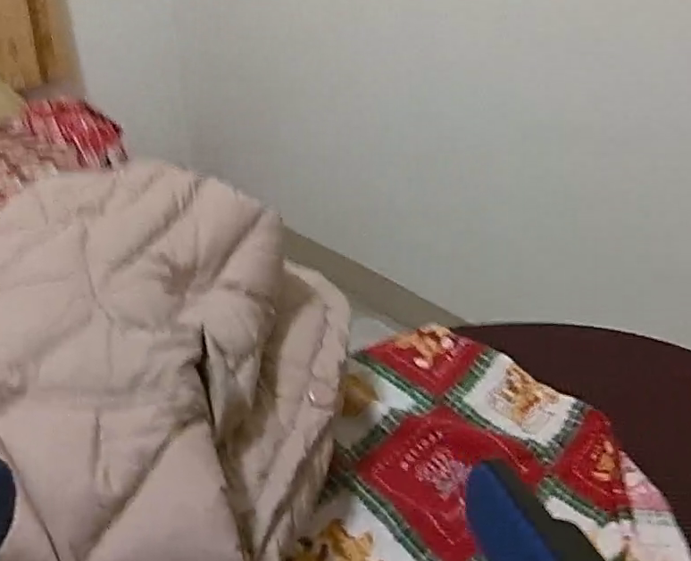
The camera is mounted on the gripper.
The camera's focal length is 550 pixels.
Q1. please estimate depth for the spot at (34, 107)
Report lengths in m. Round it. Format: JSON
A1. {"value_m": 1.66}

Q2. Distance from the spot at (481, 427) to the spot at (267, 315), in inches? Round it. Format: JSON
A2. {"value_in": 7}

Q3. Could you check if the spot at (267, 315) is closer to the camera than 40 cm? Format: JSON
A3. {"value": true}

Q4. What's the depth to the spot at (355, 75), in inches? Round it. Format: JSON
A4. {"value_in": 54}

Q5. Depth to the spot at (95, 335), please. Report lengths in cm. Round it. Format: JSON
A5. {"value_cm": 24}

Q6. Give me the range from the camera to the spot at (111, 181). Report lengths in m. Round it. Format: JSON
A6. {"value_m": 0.37}

